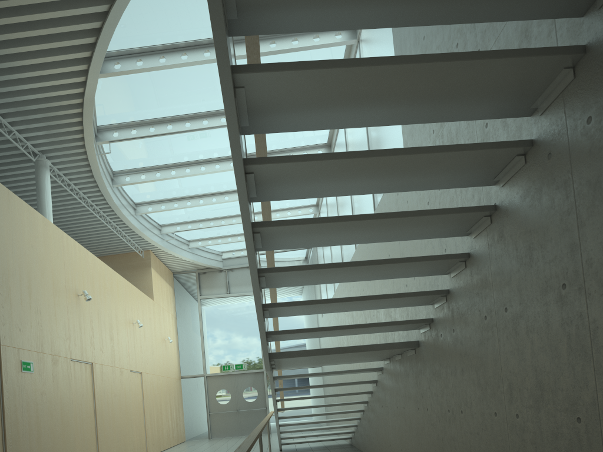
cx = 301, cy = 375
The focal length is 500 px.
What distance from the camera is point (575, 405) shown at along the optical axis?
8.00 feet

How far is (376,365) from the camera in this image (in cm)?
731

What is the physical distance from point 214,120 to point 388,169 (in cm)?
679

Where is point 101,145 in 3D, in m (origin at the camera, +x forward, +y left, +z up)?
(8.85, 3.54, 4.07)

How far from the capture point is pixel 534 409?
2837 mm

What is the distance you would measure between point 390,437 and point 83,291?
5.62 m

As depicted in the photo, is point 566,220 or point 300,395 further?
point 300,395

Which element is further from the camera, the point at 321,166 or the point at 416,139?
the point at 416,139

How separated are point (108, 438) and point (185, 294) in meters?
8.46

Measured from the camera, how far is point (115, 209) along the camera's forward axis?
34.3ft

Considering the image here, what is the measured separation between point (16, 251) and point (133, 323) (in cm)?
513

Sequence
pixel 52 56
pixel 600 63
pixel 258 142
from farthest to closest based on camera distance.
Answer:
pixel 52 56 > pixel 258 142 > pixel 600 63

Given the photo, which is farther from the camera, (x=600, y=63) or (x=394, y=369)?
(x=394, y=369)

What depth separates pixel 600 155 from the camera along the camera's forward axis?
82.7 inches

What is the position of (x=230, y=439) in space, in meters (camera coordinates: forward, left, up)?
(15.69, 2.22, -2.00)

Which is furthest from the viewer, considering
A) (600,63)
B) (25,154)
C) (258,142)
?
(25,154)

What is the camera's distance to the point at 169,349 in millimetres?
15273

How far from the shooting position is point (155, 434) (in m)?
12.7

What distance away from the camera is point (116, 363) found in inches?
399

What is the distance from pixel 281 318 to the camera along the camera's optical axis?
55.4ft

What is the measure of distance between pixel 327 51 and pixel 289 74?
20.4 ft

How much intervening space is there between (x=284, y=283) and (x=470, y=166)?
1.59 meters

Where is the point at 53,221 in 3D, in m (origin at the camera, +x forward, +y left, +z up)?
(10.72, 5.31, 3.30)
